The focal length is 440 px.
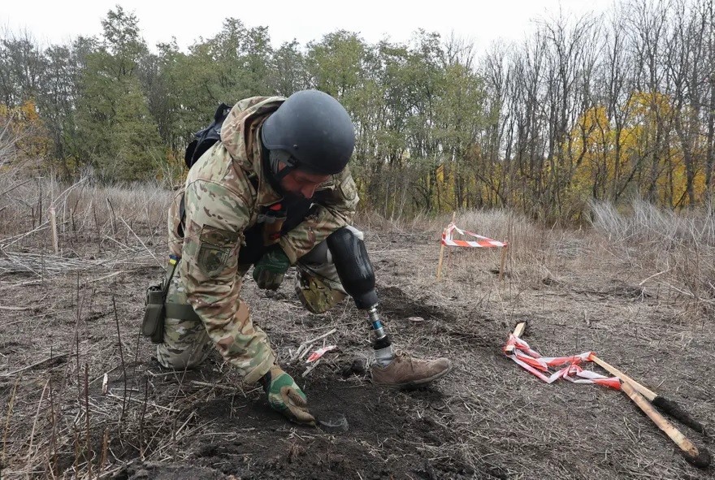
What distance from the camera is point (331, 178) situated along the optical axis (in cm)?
246

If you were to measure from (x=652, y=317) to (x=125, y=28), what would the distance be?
1029 inches

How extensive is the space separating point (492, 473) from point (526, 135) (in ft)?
57.4

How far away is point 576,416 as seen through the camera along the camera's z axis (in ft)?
7.20

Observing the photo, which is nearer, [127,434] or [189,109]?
[127,434]

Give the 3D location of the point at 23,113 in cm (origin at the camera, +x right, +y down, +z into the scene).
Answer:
(-951, -361, 1245)

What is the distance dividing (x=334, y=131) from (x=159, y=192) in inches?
344

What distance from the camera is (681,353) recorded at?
2975 millimetres

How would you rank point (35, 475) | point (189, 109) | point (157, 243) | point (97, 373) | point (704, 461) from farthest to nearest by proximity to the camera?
point (189, 109) → point (157, 243) → point (97, 373) → point (704, 461) → point (35, 475)

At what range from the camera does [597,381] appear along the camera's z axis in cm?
252

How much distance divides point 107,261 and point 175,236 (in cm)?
56

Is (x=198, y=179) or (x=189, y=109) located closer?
(x=198, y=179)

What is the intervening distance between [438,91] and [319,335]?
19867 millimetres

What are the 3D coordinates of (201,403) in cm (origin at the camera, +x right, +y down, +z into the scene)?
(-72, 75, 201)

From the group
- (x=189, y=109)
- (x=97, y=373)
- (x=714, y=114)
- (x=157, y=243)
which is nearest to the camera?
(x=97, y=373)

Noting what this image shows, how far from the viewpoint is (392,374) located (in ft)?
7.60

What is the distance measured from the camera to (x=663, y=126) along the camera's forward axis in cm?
1388

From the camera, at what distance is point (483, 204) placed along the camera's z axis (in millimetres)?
17828

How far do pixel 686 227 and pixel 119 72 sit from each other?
24.8 meters

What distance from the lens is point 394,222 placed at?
12.6 metres

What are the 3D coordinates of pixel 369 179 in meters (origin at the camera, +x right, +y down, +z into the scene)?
(0.45, -2.33, 16.72)

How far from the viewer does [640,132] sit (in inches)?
595

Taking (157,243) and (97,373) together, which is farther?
(157,243)
